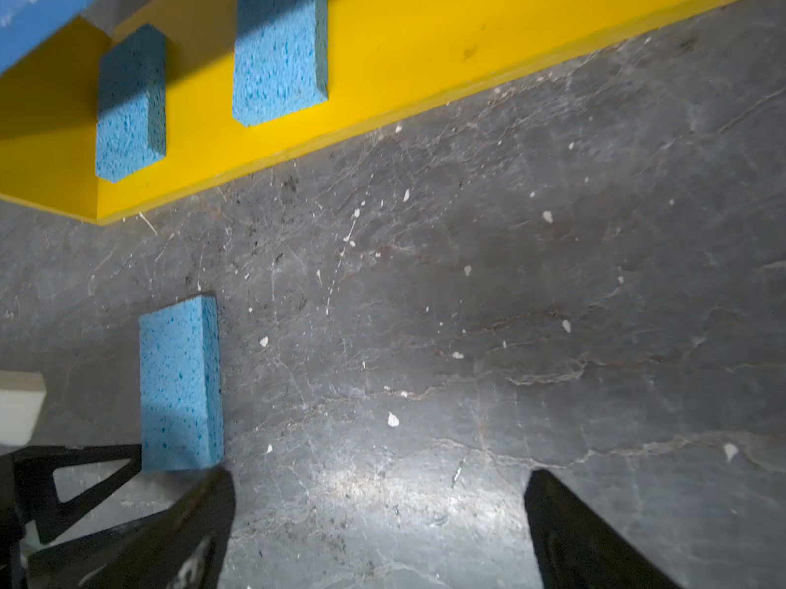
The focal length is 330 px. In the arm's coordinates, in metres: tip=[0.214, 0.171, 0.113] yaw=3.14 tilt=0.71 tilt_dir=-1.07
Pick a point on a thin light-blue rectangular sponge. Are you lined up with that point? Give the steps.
Thin light-blue rectangular sponge: pixel (282, 27)
Going straight down, the gripper lands at: (457, 415)
Error right in the image ~ -0.111 m
Error up in the image ~ 0.247 m
Image right, in the arm's axes = (cos(yaw), sin(yaw)) = (cos(3.14), sin(3.14)) = (-1.000, 0.002)
Image up, in the arm's axes = (-sin(yaw), cos(yaw)) = (-0.002, -1.000)
Move = error right * image right + error up * image up = -0.111 * (-1.000, 0.002) + 0.247 * (-0.002, -1.000) = (0.111, -0.247) m
Target = tip + move = (0.214, 0.171) + (0.111, -0.247) = (0.325, -0.076) m
Distance to move = sqrt(0.111**2 + (-0.247)**2) = 0.271 m
Lined up (within 0.02 m)? 0.271 >= 0.02, so no
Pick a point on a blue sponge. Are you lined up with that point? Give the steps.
Blue sponge: pixel (181, 395)
Going straight down, the gripper lands at: (457, 415)
Error right in the image ~ -0.209 m
Error up in the image ~ 0.001 m
Image right, in the arm's axes = (cos(yaw), sin(yaw)) = (cos(3.14), sin(3.14)) = (-1.000, 0.002)
Image up, in the arm's axes = (-sin(yaw), cos(yaw)) = (-0.002, -1.000)
Move = error right * image right + error up * image up = -0.209 * (-1.000, 0.002) + 0.001 * (-0.002, -1.000) = (0.209, -0.001) m
Target = tip + move = (0.214, 0.171) + (0.209, -0.001) = (0.423, 0.170) m
Distance to move = sqrt(0.209**2 + (-0.001)**2) = 0.209 m
Lined up (within 0.02 m)? 0.209 >= 0.02, so no
